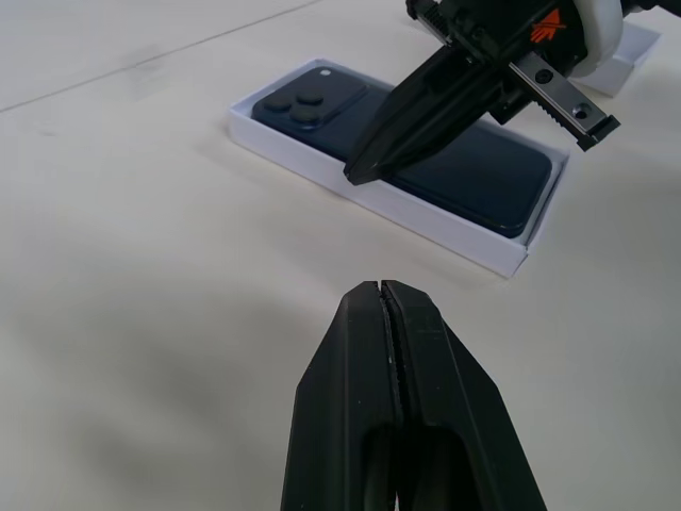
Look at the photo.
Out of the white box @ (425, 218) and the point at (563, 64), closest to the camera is the point at (563, 64).
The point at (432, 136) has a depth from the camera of 17.5 cm.
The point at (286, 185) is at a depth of 22.3 cm.
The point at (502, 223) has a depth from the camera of 18.7 cm.
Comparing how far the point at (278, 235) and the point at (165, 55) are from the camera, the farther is the point at (165, 55).
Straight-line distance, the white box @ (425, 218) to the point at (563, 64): 8.3 cm.
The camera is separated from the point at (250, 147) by 23.7 cm.
